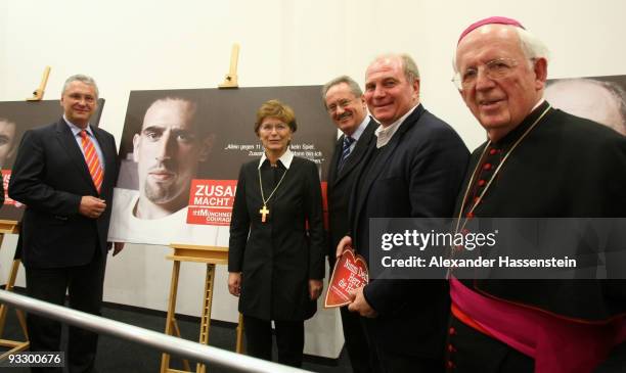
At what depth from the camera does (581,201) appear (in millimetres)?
700

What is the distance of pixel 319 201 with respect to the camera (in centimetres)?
189

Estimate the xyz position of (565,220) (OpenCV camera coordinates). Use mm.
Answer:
(518, 69, 725)

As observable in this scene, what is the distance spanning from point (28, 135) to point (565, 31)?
347 centimetres

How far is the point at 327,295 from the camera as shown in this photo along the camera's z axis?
55.0 inches

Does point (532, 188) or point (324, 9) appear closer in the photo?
point (532, 188)

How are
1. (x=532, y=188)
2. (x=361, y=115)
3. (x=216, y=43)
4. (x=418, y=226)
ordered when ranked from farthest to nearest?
(x=216, y=43) > (x=361, y=115) > (x=418, y=226) > (x=532, y=188)

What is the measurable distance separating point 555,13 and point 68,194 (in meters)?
3.28

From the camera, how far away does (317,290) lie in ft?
6.01

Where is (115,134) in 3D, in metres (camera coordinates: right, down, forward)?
(-2.06, -0.54, 3.68)

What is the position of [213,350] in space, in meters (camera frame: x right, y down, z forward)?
(-0.23, 0.37, 0.80)

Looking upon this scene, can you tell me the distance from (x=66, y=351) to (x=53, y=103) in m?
1.99

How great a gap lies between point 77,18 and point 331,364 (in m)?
4.26

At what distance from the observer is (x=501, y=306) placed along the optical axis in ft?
2.60

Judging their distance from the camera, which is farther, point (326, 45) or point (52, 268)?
point (326, 45)

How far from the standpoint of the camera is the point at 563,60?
2.31 metres

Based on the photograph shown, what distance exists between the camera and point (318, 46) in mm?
2895

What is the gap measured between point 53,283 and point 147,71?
87.6 inches

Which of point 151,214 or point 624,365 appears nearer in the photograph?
point 624,365

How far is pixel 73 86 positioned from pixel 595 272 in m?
2.70

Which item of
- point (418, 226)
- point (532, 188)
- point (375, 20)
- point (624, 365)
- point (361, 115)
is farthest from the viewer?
point (375, 20)

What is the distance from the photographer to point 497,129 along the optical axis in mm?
896

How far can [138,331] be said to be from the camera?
892mm
